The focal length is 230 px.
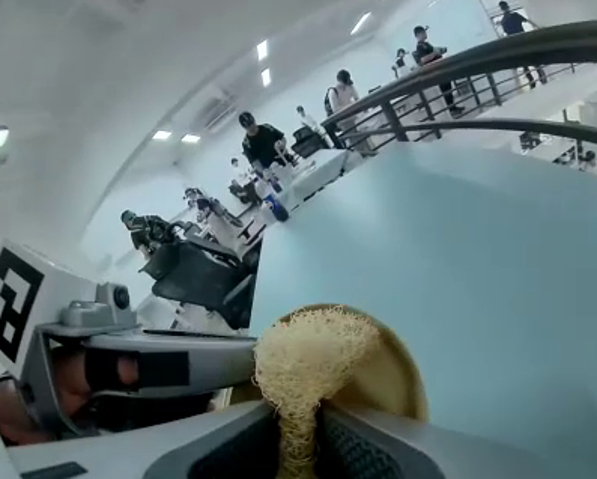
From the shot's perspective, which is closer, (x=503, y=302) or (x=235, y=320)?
(x=503, y=302)

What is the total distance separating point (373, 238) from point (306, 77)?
6186 mm

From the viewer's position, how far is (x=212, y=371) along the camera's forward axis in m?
0.112

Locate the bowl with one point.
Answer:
(403,368)

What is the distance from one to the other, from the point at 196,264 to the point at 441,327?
1616 mm

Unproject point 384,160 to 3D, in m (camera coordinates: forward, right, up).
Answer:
(0.962, 0.369, 0.353)

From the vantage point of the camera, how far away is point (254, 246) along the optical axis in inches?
71.75

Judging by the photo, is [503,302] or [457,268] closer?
[503,302]

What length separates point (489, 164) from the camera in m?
0.478

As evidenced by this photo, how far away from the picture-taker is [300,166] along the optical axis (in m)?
2.408

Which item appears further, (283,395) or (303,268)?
(303,268)

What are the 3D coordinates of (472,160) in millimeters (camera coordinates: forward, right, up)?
(538, 473, 237)

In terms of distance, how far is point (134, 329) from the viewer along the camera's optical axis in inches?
5.62

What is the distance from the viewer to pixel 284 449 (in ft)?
0.258

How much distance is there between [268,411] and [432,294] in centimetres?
31.4

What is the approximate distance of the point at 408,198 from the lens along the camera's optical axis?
0.581 m

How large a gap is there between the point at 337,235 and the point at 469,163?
0.423 m

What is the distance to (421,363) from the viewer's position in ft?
0.760
